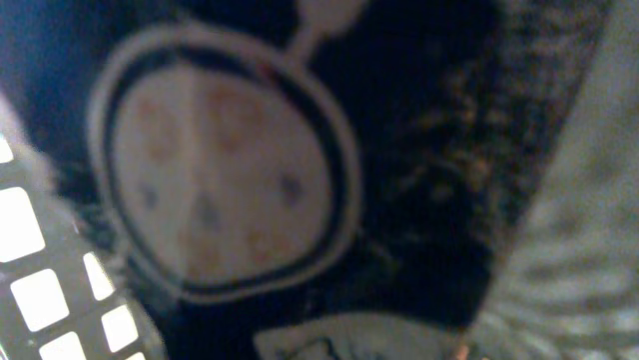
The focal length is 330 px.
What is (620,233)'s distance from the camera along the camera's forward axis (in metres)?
0.18

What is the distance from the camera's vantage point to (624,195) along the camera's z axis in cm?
17.1

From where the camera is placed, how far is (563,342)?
0.21 metres

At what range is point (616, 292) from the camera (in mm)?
187

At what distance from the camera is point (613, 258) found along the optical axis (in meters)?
0.18
